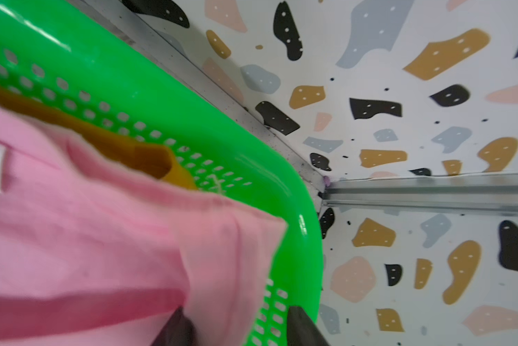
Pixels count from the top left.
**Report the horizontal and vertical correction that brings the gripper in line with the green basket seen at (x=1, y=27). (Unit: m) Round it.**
Left 0.07 m; up 0.10 m.

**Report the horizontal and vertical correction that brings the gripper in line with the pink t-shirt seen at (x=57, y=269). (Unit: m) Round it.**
Left 0.07 m; up 0.02 m.

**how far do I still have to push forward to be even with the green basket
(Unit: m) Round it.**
0.02 m.

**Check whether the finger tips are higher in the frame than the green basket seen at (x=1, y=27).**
No.

